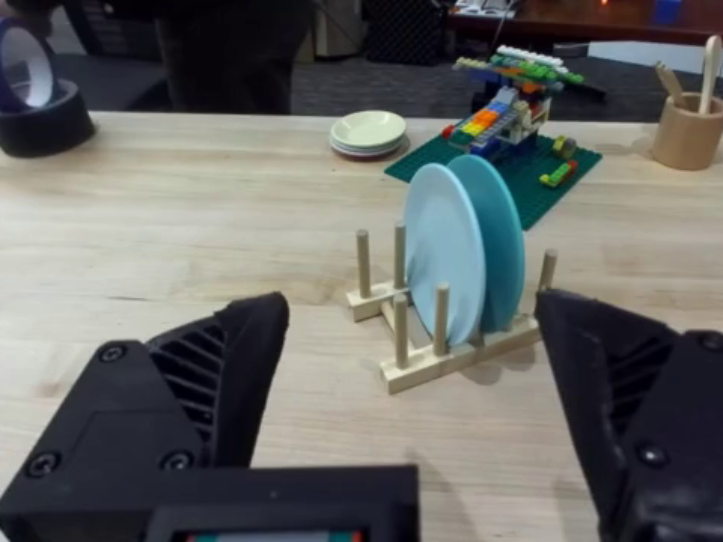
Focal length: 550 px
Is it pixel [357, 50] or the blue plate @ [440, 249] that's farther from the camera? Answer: Pixel [357, 50].
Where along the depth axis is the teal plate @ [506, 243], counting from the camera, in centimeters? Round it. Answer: Around 30 cm.
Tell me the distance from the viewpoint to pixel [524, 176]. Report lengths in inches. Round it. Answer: Around 21 in.
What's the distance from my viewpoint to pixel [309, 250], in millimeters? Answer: Around 462 mm.
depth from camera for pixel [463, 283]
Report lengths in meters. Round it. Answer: Around 0.31 m.
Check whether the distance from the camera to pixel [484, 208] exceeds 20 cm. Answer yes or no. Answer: Yes.
